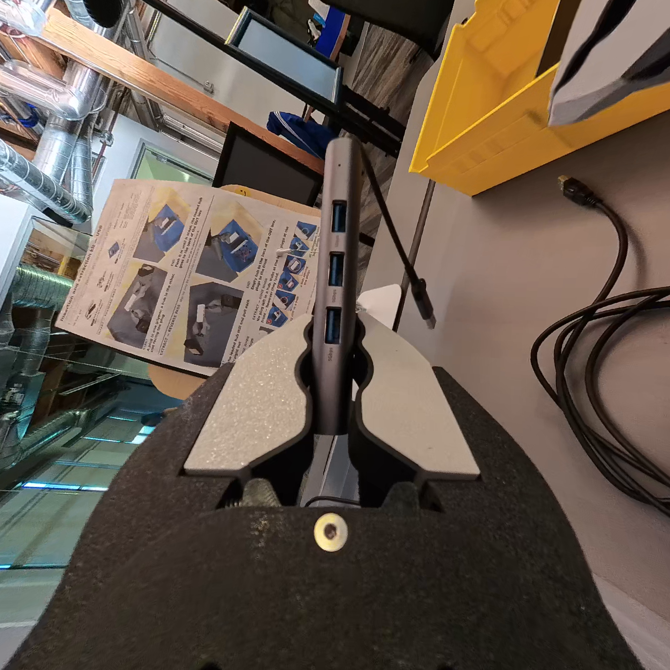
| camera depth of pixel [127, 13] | 2493 millimeters. |
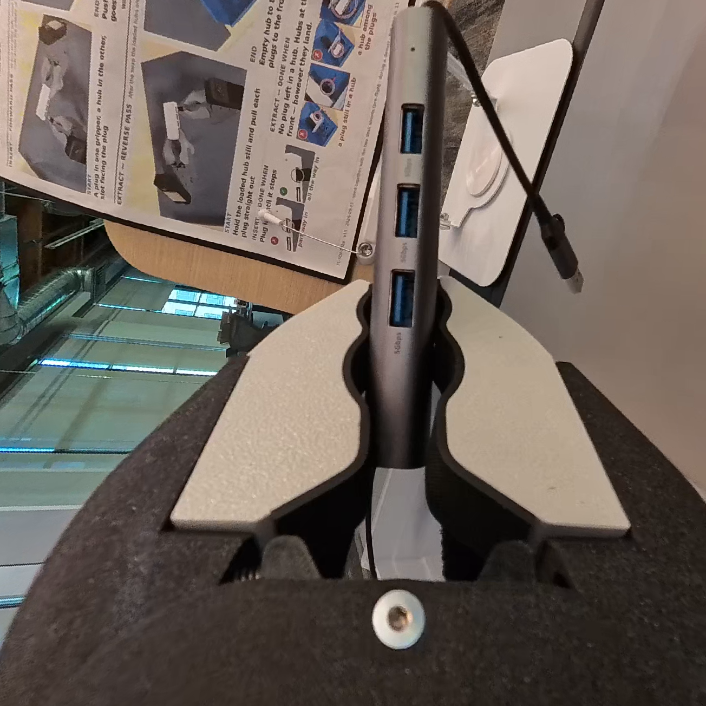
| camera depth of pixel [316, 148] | 334 millimeters. |
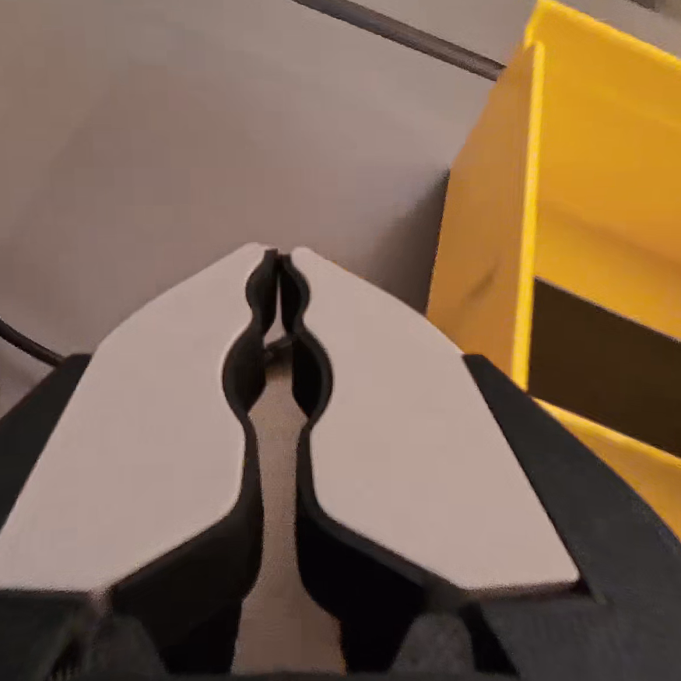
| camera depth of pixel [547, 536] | 74 millimeters. |
